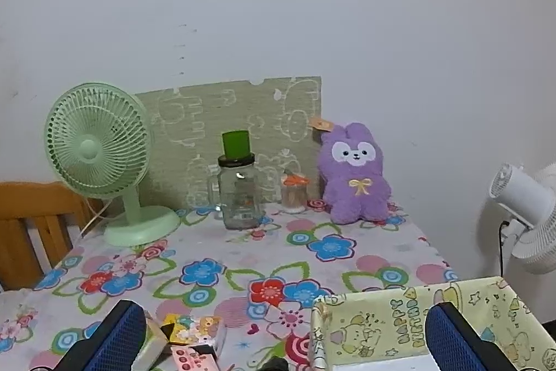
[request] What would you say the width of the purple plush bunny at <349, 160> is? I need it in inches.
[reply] 4.7
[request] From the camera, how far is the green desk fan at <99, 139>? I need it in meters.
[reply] 0.494
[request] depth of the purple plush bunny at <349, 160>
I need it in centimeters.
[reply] 65.0
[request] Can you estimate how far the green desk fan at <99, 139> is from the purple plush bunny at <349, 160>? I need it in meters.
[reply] 0.461
